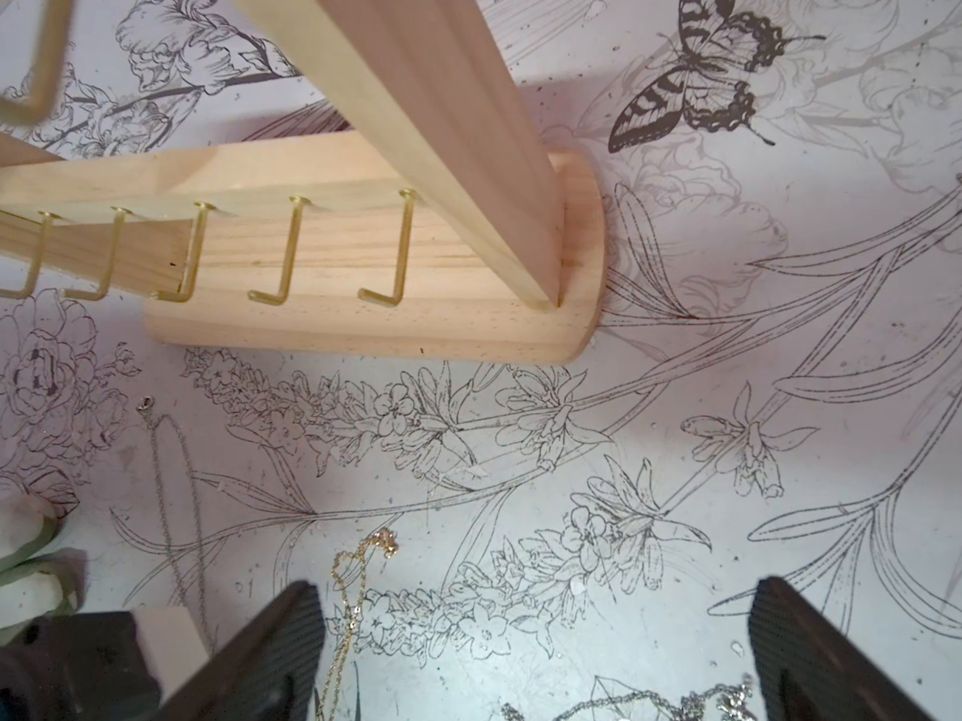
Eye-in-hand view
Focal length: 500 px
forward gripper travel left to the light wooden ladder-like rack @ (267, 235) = 7.2 inches
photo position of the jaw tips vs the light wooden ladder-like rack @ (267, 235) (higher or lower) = lower
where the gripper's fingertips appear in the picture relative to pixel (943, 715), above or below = above
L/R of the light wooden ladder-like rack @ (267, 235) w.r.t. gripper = left
